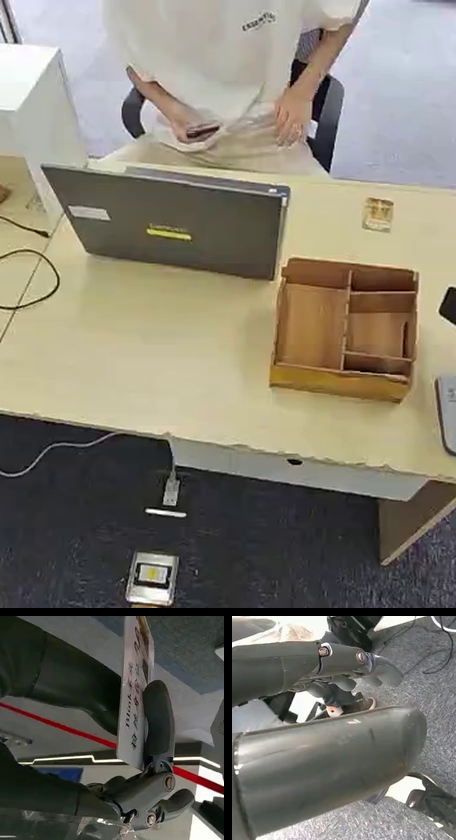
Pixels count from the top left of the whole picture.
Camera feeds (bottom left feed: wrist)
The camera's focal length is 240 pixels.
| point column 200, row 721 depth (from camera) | 252 centimetres |
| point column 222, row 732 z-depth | 115 centimetres |
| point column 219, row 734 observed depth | 116 centimetres |
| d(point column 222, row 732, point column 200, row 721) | 144 centimetres |
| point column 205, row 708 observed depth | 217 centimetres |
